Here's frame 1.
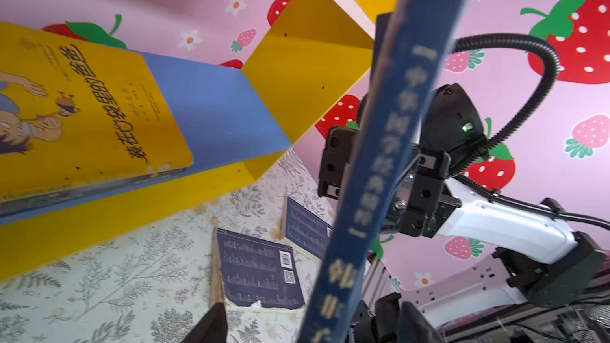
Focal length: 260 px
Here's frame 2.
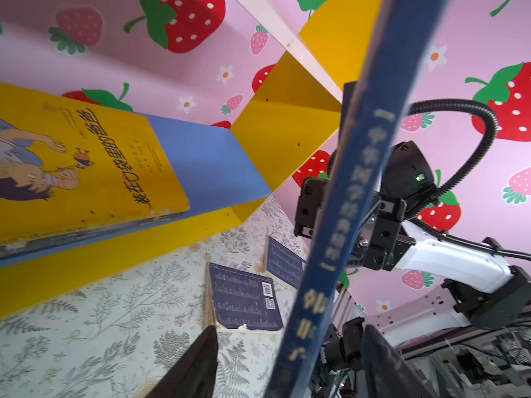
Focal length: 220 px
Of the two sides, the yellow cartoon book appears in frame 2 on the left.
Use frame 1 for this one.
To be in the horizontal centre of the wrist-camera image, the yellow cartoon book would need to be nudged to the right.
